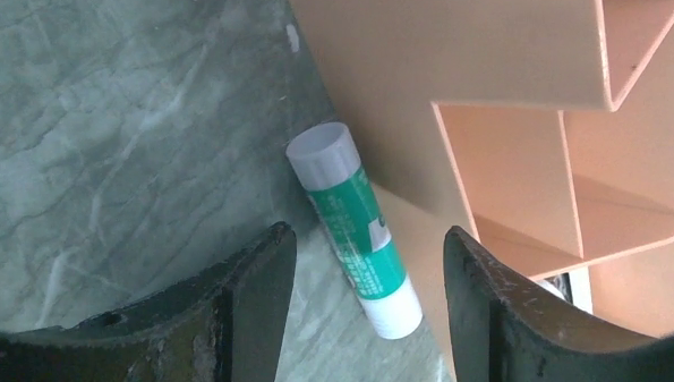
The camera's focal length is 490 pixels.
1. what's the real distance the surface at (460, 332) to the surface at (421, 185)
In centimeters, please. Roughly is fine. Say it as you would aloud.
five centimetres
2. Measured from the camera, is the surface at (460, 332) farther than the surface at (272, 70)?
no
3. Which one is deeper in the image, the surface at (433, 283) or the surface at (421, 185)?
the surface at (433, 283)
4. how far away is the surface at (204, 23) from the surface at (272, 70)
In centimeters, please. Roughly is fine. Say it as you would aloud.
two centimetres
5. depth from camera for the surface at (108, 141)
In centimeters, please. Roughly is fine. Say it as you would aloud.
twelve centimetres
